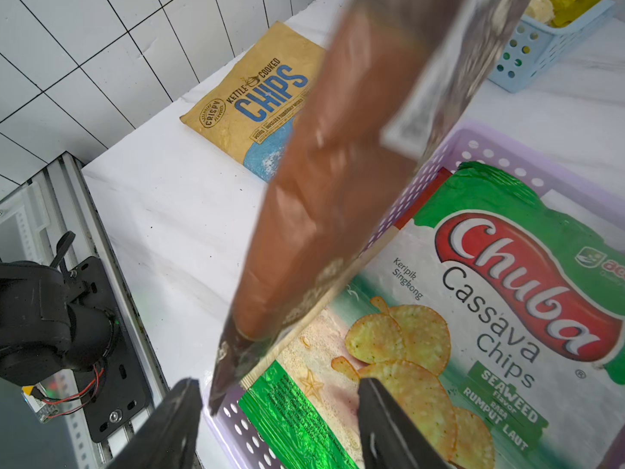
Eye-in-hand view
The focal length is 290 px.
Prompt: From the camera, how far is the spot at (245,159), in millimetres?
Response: It's about 370 mm away.

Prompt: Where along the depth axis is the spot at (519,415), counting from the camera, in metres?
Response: Its depth is about 0.223 m.

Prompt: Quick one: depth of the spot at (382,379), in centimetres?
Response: Close to 23.2 cm.

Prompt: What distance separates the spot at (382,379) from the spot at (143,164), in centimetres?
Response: My estimate is 41.7 cm.

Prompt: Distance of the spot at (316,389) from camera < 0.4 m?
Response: yes

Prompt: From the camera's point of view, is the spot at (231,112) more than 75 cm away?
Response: no

